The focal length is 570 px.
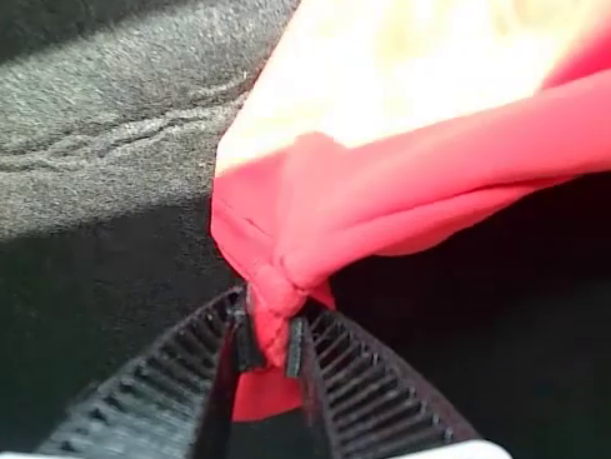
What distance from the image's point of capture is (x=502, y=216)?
224mm

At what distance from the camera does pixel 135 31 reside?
0.752 ft

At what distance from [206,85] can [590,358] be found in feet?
0.623

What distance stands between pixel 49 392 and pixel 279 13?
190mm

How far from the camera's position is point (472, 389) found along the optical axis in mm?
237

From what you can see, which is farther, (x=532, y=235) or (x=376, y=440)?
(x=532, y=235)

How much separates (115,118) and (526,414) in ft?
0.685

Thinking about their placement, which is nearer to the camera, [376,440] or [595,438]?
[376,440]

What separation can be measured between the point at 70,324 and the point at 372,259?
0.438ft

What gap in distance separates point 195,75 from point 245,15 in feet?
0.102

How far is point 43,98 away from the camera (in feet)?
0.779

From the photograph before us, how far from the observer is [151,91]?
232mm

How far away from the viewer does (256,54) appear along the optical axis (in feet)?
0.740

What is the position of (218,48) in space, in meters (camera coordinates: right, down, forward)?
(-0.035, -0.073, 0.227)

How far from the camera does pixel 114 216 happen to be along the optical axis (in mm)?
242

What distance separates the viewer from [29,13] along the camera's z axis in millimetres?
234

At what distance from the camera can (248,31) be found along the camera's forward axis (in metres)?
0.225

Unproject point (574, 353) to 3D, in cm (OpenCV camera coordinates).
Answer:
(10.8, 5.0, 22.9)

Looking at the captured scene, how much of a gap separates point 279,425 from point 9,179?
15.6 centimetres

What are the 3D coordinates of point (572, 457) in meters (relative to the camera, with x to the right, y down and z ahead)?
(0.110, 0.093, 0.235)
